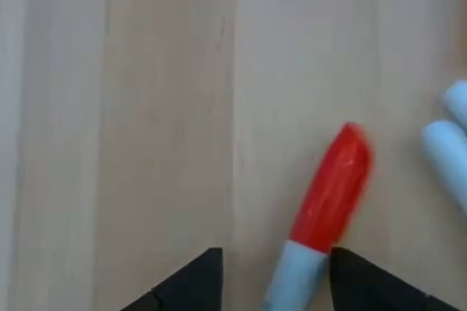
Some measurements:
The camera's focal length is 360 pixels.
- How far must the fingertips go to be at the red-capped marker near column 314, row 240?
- approx 1.5 centimetres
